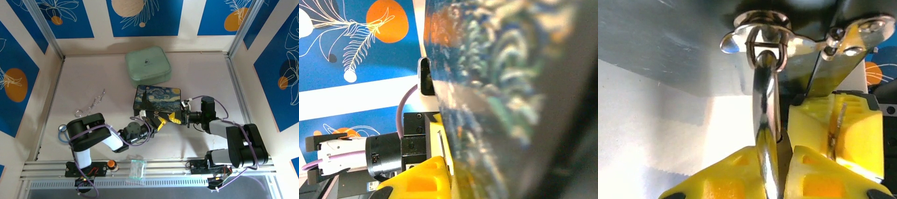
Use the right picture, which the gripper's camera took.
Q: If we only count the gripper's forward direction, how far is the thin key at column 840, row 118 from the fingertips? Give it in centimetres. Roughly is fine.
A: Depth-wise, along the approach, the thin key at column 840, row 118 lies in front of the fingers by 3 cm.
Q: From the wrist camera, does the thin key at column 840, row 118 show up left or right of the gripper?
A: For alignment with the thin key at column 840, row 118, the direction of travel is right.
